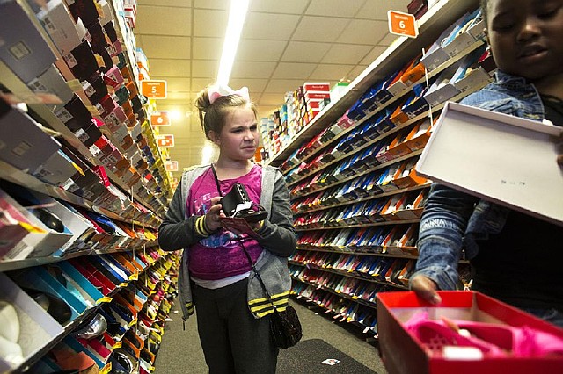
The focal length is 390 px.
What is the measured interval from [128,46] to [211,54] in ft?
13.8

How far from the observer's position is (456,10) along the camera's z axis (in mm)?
2180

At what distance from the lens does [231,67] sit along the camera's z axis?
6.76m

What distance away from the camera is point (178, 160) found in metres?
14.6

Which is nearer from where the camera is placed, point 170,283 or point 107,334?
point 107,334

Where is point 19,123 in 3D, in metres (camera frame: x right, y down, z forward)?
(-0.48, -0.12, 0.71)

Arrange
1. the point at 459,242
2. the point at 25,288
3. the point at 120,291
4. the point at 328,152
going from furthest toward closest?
1. the point at 328,152
2. the point at 120,291
3. the point at 25,288
4. the point at 459,242

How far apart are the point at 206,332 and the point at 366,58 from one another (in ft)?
20.7

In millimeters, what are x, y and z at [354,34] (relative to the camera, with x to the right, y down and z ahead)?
(1113, -2341, 5957)

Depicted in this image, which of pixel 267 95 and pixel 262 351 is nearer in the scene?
pixel 262 351

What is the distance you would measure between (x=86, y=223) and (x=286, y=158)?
523cm

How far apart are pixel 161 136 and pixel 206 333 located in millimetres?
5341

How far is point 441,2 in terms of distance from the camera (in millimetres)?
2178

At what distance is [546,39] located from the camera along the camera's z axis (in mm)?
777

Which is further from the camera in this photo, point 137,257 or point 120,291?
point 137,257

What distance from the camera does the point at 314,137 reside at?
495 centimetres

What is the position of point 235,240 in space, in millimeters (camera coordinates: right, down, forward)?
(-181, 212, 1524)

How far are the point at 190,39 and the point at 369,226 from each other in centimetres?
399

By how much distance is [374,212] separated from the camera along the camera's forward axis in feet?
10.2

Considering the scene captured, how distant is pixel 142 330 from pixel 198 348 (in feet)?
2.70

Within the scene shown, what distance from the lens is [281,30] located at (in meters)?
5.66

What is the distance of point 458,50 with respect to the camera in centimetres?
209

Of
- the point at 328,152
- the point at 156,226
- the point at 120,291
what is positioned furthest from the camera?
the point at 156,226
